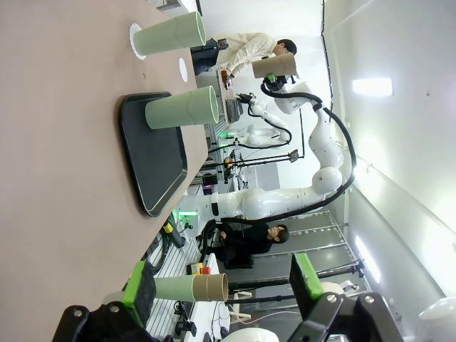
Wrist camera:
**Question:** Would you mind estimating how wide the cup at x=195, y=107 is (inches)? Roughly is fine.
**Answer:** roughly 3 in

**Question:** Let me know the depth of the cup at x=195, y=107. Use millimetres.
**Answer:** roughly 535 mm

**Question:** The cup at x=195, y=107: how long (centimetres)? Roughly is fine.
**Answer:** roughly 17 cm

